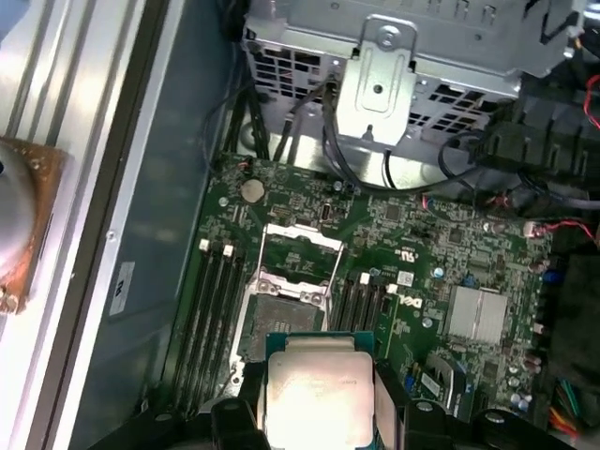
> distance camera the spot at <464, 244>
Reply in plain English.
Along the camera's viewing axis, the spot at <464, 244> is 32.2cm out.
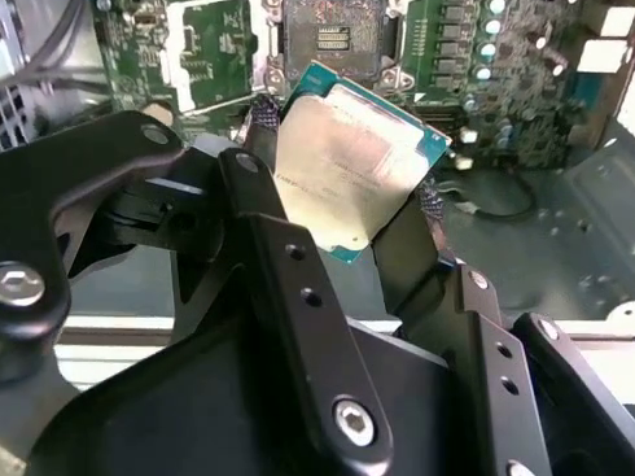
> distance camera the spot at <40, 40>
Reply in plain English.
Along the camera's viewing axis, the spot at <40, 40> is 31.3cm out.
